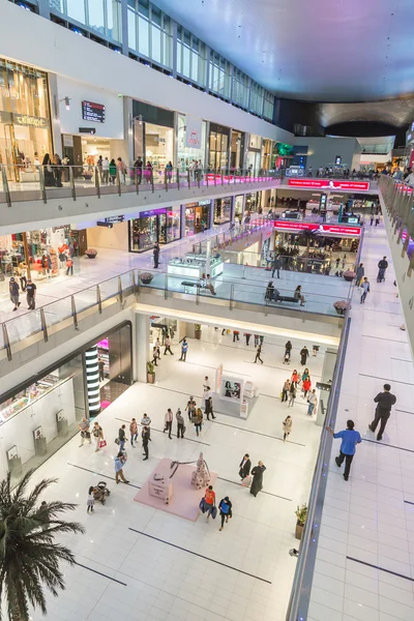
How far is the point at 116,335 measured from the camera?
49.5 ft

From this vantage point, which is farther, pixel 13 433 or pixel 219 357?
pixel 219 357

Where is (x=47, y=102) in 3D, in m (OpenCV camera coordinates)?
(-5.41, -7.02, 13.62)

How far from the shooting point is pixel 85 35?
14945 mm

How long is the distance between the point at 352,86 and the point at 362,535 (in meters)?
34.9

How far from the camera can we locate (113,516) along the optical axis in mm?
10055

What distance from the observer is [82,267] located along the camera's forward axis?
54.1 ft

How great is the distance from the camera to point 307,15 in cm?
1697

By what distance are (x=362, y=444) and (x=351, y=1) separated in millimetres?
16511

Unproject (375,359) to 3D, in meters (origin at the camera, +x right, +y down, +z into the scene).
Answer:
(4.32, 1.26, 10.34)

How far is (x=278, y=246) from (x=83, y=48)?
22.7 metres

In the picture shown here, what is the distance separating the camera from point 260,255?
18.6 m

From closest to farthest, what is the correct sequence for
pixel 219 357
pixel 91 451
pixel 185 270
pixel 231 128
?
pixel 91 451
pixel 185 270
pixel 219 357
pixel 231 128

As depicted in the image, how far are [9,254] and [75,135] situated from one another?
5.45 meters

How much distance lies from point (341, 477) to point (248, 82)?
1377 inches

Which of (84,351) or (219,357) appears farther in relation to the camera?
(219,357)

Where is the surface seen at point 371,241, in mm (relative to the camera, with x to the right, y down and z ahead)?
(11010, -4619, 27016)

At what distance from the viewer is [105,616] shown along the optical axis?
25.5ft

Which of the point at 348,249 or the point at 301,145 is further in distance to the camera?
the point at 301,145

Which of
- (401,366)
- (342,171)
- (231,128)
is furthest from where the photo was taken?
(342,171)

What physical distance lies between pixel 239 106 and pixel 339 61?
412 inches

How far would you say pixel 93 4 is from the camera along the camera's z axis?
14953 millimetres

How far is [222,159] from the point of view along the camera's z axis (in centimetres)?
3016
